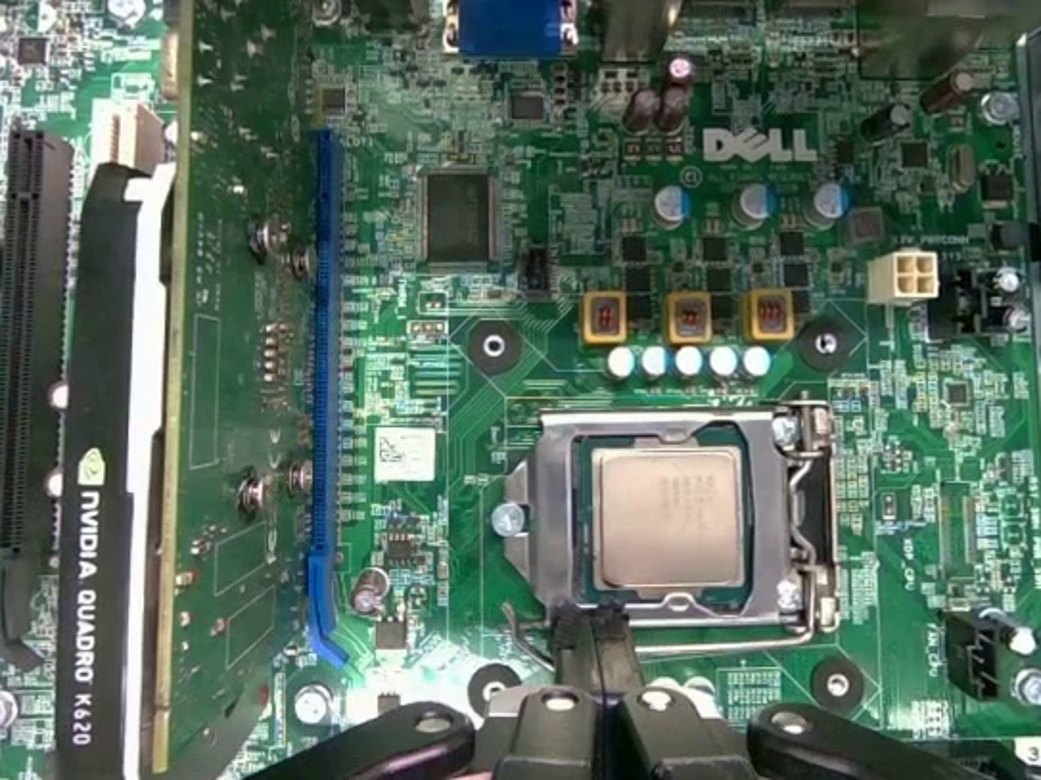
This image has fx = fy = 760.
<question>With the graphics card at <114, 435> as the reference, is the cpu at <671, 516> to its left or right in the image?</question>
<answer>Right</answer>
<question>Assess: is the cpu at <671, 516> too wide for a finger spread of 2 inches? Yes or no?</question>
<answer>No</answer>
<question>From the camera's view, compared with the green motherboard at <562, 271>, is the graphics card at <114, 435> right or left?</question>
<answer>Left</answer>
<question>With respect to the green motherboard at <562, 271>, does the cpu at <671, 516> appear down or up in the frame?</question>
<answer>Down</answer>
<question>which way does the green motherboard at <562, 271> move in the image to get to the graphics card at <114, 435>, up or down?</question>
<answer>Down</answer>
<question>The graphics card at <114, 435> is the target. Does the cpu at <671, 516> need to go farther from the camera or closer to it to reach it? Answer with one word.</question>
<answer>Closer</answer>
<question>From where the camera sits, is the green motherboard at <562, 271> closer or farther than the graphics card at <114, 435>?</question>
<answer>Farther</answer>
